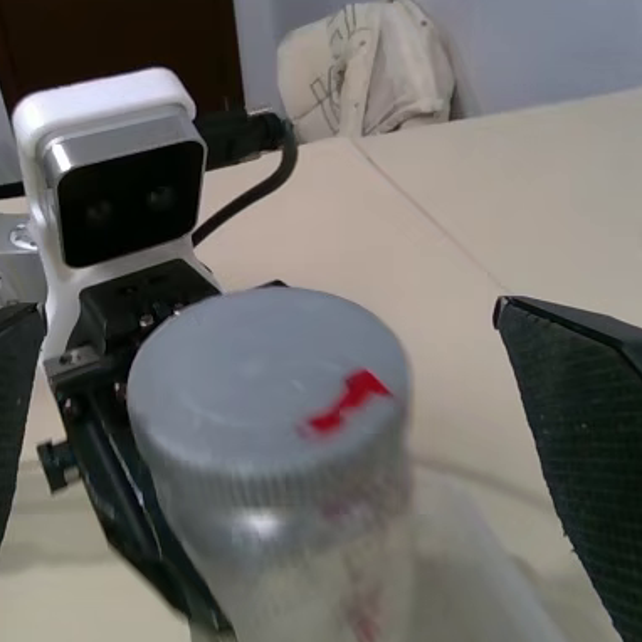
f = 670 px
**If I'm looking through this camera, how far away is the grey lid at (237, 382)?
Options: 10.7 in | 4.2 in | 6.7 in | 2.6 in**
4.2 in

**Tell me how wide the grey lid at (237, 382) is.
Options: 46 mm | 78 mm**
46 mm

